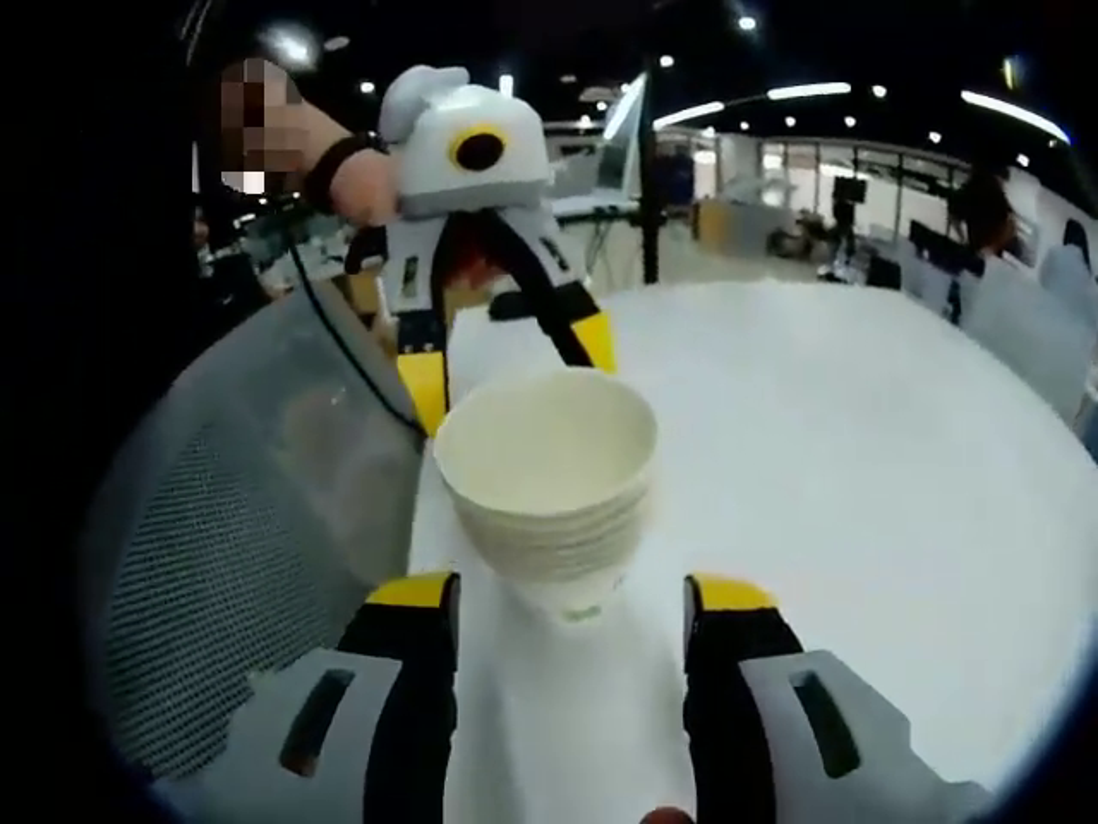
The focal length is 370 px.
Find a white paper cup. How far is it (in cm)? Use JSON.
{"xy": [580, 430], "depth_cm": 14.1}
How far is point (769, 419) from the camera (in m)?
0.298
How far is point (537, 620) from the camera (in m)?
0.174
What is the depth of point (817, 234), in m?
4.134
